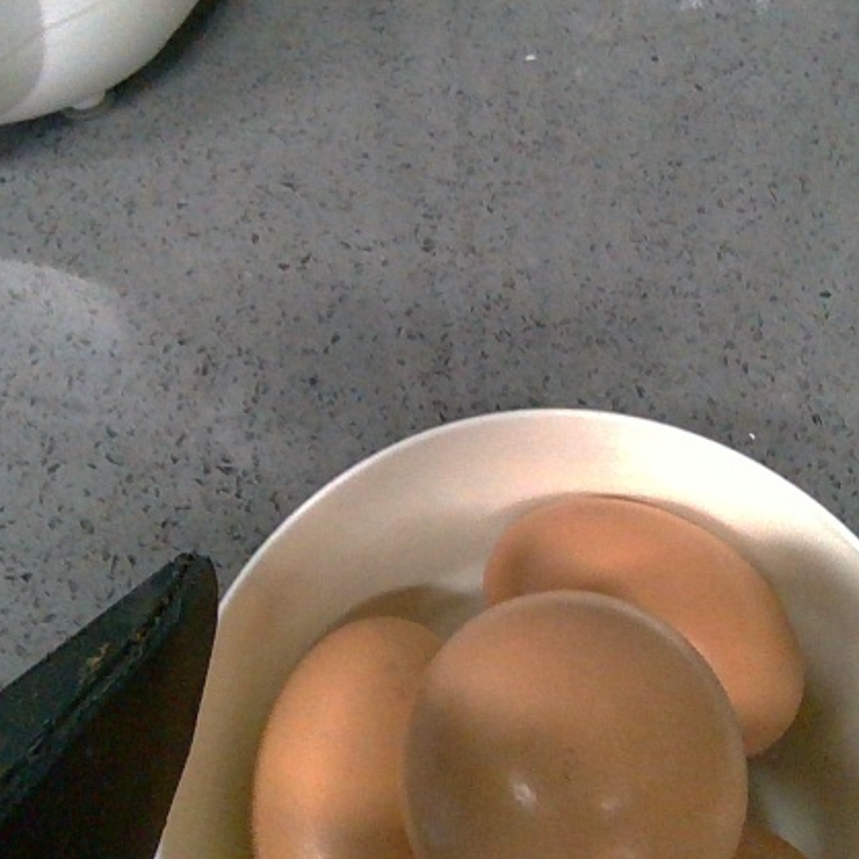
How far in the gripper's pointing direction does the white bowl @ (424,490) lie beyond the fingertips? (in cm) Roughly is fine. Answer in JSON.

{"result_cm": 4}

need to line the fingers up with the white bowl @ (424,490), which way, left or right? Answer in JSON.

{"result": "left"}

Distance of the topmost egg @ (574,742) from the gripper fingertips? (in cm) Roughly is fine. Answer in JSON.

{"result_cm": 2}

